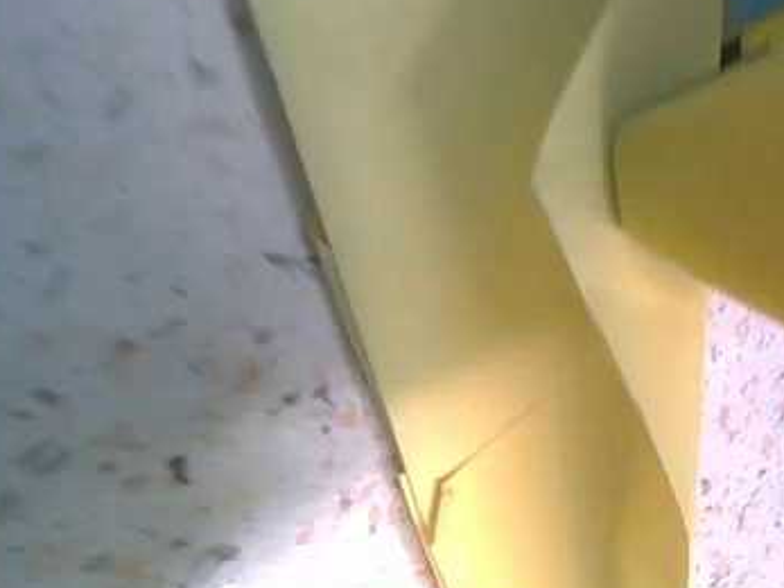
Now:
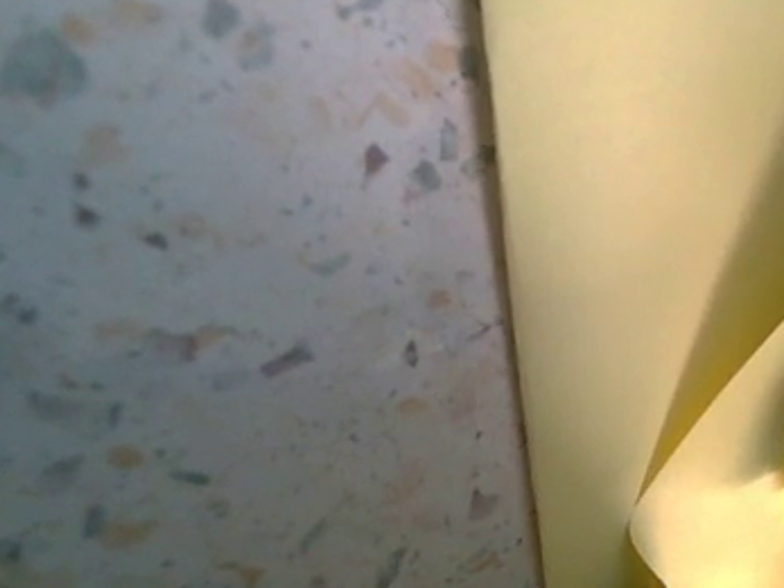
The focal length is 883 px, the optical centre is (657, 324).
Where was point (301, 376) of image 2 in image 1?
out of view
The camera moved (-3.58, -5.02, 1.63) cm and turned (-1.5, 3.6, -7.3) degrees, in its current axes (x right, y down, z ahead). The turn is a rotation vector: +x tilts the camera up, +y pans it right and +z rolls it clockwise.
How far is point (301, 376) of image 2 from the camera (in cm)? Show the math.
Match in image 1: out of view, so can't triangulate
Depth by eye ~ 5.8 cm
